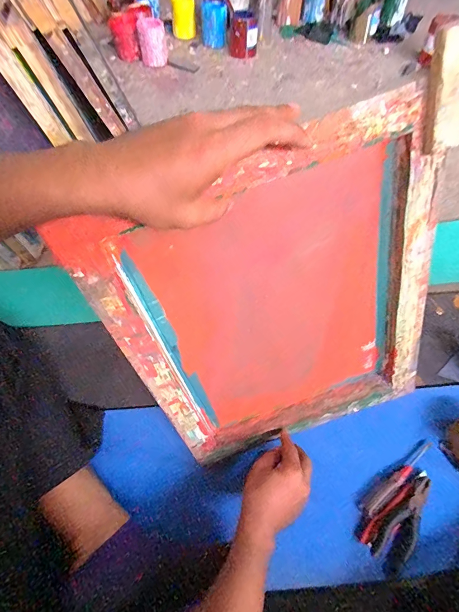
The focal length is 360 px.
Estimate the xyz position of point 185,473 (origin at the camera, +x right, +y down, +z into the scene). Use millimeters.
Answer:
(-72, 271, 585)

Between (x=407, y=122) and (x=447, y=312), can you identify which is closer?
(x=407, y=122)

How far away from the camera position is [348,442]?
63.7 cm

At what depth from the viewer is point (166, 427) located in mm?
628

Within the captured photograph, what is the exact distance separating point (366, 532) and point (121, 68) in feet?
5.59

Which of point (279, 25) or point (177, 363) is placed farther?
point (279, 25)

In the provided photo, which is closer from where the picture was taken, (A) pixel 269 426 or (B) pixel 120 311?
(B) pixel 120 311

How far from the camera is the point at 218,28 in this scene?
1.41 meters

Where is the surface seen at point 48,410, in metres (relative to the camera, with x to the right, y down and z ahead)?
(-0.371, 0.214, 0.741)

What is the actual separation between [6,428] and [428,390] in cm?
80.9

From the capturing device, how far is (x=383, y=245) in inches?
17.28

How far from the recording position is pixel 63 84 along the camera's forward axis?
804 mm

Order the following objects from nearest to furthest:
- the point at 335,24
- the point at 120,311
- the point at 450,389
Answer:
1. the point at 120,311
2. the point at 450,389
3. the point at 335,24

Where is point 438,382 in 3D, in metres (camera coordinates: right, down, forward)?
(0.385, 0.141, 0.671)

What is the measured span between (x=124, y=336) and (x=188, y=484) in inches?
12.03

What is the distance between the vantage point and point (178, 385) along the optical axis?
473 mm

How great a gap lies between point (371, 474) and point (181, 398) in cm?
35.0

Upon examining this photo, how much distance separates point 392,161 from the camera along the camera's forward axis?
366 mm

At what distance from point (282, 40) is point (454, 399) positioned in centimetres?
154.2

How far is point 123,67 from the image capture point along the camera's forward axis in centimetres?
144.3

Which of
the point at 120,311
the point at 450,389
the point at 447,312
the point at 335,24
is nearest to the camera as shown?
the point at 120,311

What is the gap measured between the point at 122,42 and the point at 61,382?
53.84 inches

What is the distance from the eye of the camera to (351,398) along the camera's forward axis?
0.59 meters
